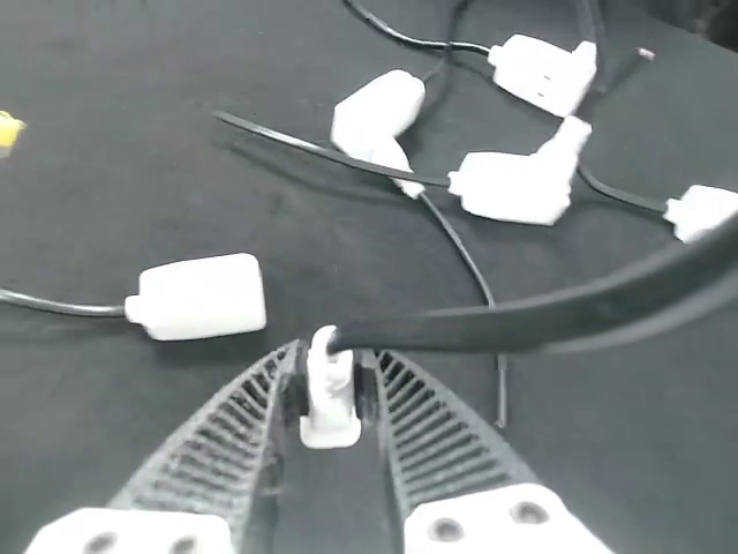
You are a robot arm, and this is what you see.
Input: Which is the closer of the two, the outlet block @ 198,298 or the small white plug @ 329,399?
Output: the small white plug
